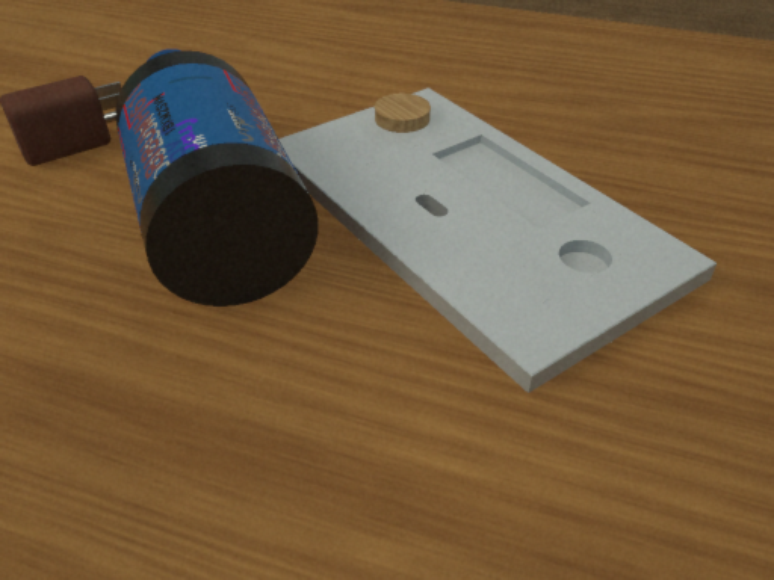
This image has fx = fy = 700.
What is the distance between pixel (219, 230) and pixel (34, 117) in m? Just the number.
0.148
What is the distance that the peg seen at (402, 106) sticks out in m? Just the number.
0.007
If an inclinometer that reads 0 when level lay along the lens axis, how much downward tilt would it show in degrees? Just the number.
42
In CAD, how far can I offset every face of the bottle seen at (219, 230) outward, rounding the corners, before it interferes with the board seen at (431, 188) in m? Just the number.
0.011
